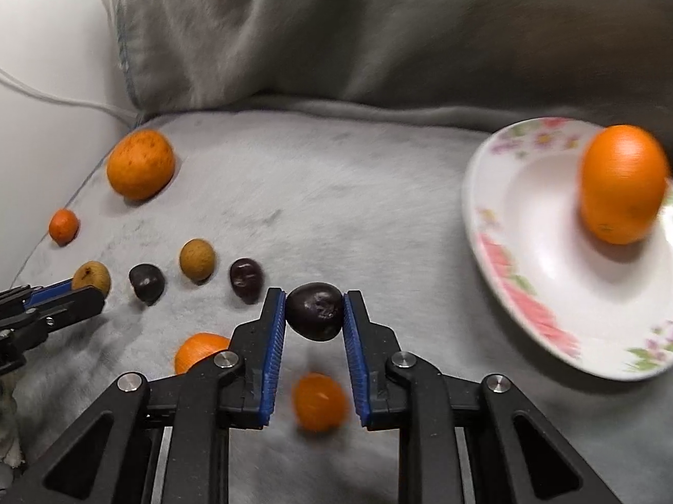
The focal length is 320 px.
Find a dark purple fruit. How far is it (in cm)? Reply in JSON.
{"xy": [312, 306], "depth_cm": 11.0}
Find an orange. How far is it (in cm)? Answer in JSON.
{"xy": [141, 162], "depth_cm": 25.8}
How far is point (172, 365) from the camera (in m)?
0.16
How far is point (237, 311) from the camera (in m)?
0.18
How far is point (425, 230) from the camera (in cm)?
17.9
